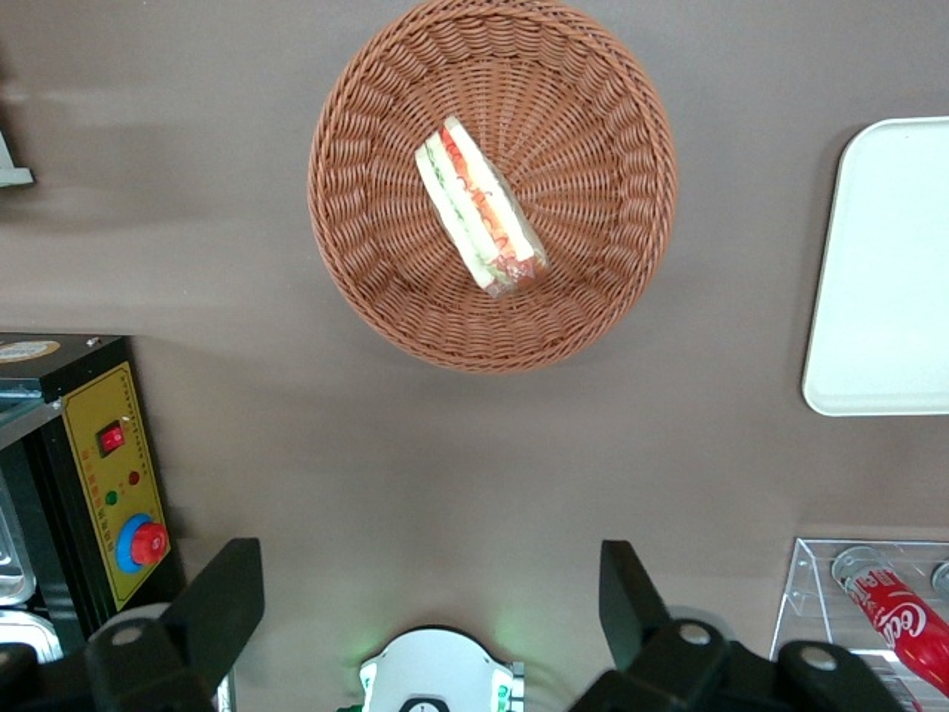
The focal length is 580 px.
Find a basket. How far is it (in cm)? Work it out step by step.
Location: (555, 100)
Edge pixels: (309, 186), (675, 186)
Apparent span = 675 − 309 = 366 px
True span ≈ 28.9 cm
Distance from the camera = focal length × true span / apparent span = 580 × 28.9 / 366 = 45.8 cm
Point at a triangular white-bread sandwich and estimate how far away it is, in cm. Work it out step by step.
Location: (501, 252)
Edge pixels: (444, 225), (509, 189)
Apparent span = √((509 − 444)² + (225 − 189)²) = 74 px
True span ≈ 5.4 cm
Distance from the camera = focal length × true span / apparent span = 580 × 5.4 / 74 = 42.3 cm
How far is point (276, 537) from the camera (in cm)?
65.7
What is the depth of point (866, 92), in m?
0.462
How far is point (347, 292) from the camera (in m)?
0.494
